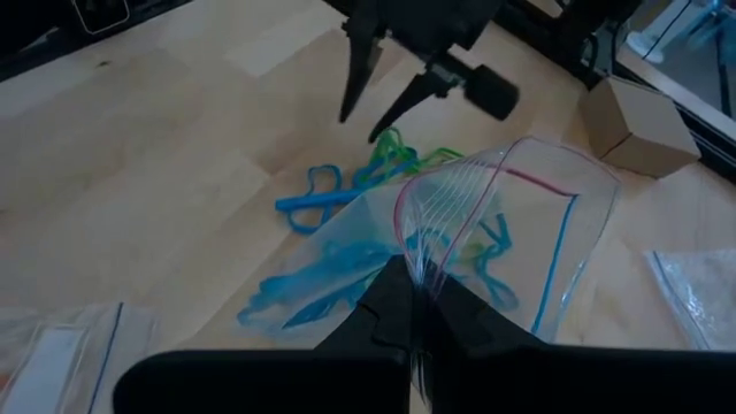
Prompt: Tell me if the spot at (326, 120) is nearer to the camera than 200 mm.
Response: No.

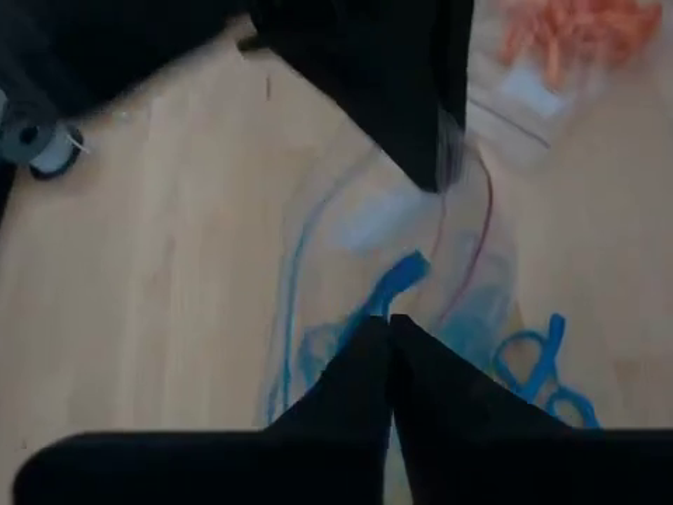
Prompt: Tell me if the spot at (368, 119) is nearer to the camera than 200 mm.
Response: Yes.

